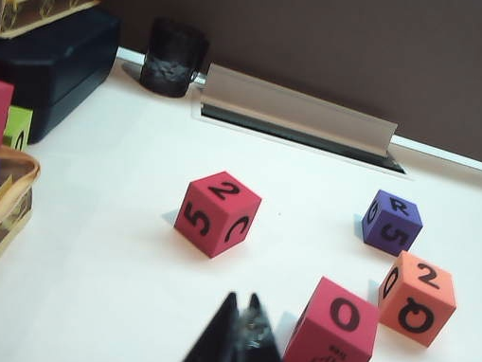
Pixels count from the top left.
Q: If x-coordinates increased from the right edge toward the left edge, would the orange block at (418, 304) have a lower x-coordinate than the red block at (215, 217)?
A: yes
Q: If objects in the photo were listed from top to bottom, which of the orange block at (418, 304) or the red block at (215, 217) would come later?
A: the orange block
Q: Would a sideways shift to the camera's left take the gripper away from or toward the orange block at (418, 304)?
A: away from
Q: To get the purple block at (392, 224) farther from the gripper, should someone slide it left or right in the camera image?
A: right
Q: Measuring in pixels up from the bottom edge of the photo, is the purple block at (392, 224) at a lesser height than the orange block at (418, 304)?
A: no
Q: From the camera's view, if a tape measure were pulled out from the gripper to reach the purple block at (392, 224), which way would it extend, right or left?
A: right
